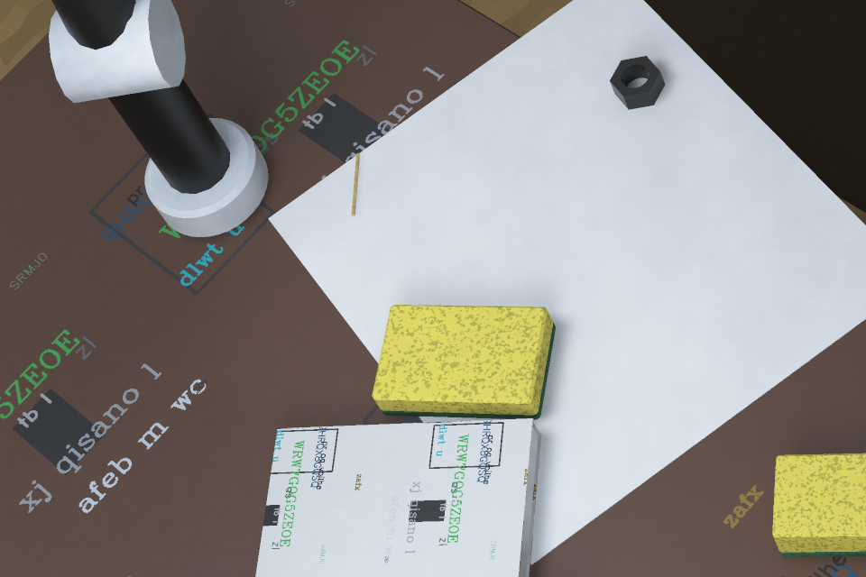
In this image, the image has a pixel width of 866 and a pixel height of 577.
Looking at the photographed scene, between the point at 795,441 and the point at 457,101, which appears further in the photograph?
the point at 457,101

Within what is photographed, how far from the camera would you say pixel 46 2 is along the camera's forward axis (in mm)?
2909

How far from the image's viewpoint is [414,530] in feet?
5.047

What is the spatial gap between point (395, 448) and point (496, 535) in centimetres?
10.0

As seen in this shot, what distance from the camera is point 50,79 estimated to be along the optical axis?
1.862 meters

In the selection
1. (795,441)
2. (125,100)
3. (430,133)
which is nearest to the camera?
(795,441)

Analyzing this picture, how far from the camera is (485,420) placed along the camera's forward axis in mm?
1566

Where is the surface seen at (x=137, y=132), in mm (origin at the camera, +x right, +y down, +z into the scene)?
(-208, -109, 1659)

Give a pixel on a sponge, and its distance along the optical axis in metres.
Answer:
[465,361], 1.589 metres

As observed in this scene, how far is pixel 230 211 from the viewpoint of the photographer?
1.716 metres

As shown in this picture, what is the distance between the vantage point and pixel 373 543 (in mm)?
1542

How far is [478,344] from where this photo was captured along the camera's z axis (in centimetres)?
159.3

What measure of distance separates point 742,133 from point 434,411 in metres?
0.293

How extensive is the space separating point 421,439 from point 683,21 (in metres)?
0.925

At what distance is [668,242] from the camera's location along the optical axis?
1622mm

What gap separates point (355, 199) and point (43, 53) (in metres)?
0.326

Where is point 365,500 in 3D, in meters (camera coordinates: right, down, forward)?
(-0.044, 0.140, 1.560)

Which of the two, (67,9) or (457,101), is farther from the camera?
(457,101)
